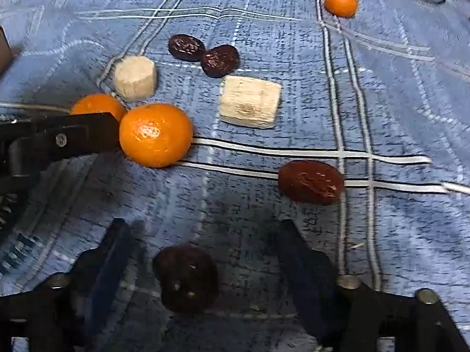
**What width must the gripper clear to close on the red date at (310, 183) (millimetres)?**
19 millimeters

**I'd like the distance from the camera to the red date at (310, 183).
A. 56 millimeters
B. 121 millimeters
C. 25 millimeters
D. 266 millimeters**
B.

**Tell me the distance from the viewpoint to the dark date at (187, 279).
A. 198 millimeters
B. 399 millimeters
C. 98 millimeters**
C.

